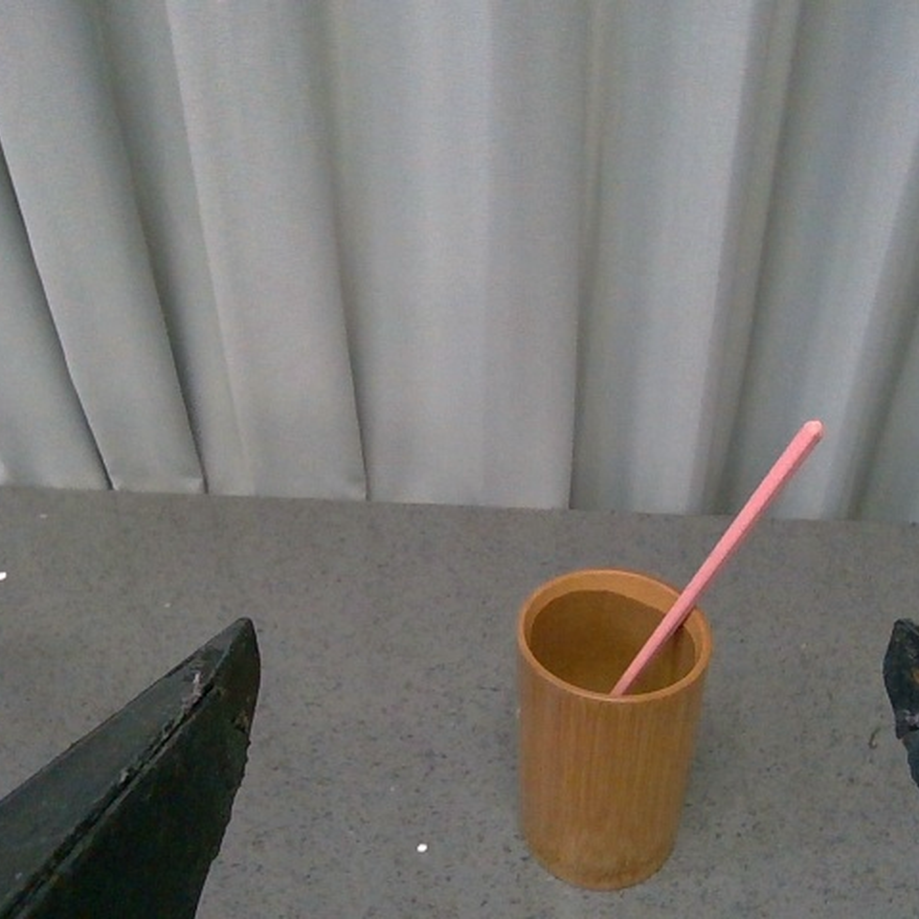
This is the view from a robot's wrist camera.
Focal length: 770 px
tool tip to the round bamboo holder seen at (x=611, y=768), distance please
Report lengths in millimetres. No need to be exact. Tell me briefly.
239 millimeters in a straight line.

Exercise: find the lateral displacement from the fingertips to the thin pink chopstick seen at (x=726, y=546). Report lengths in millimetres. No need to be exact. Tell me briefly.
Something like 86 millimeters right.

How far away does the thin pink chopstick seen at (x=726, y=546) sit from the point where this was shot, in millimetres? No need to be exact. Tell me briefly.
Roughly 311 millimeters from the viewpoint.

